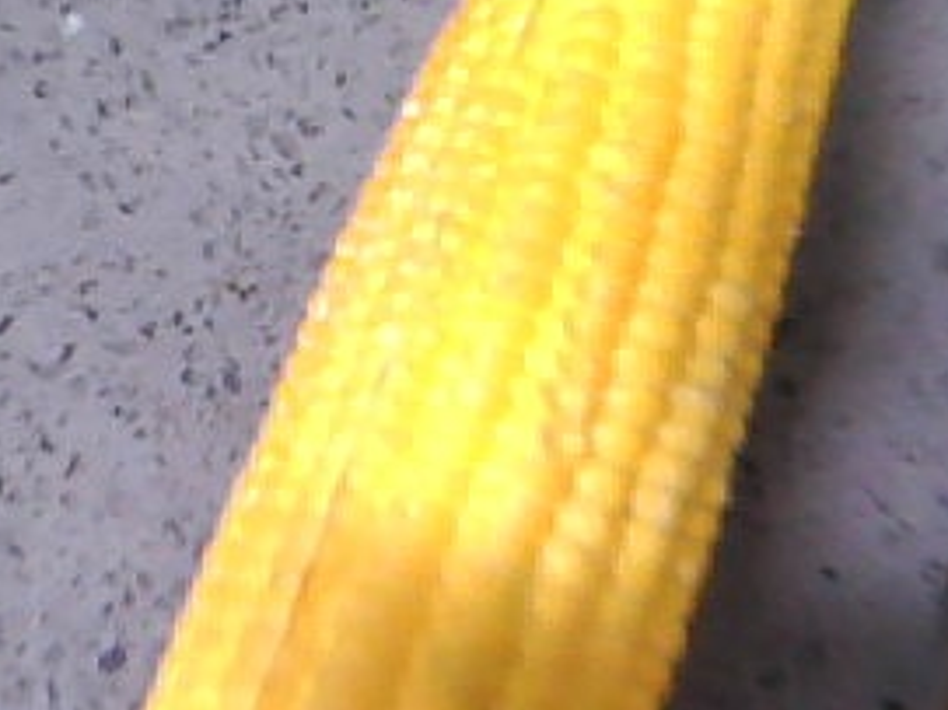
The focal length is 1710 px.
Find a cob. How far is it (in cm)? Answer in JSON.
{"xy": [519, 442], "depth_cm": 17.0}
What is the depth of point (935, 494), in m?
0.210
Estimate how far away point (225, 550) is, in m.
0.182
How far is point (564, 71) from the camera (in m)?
0.183
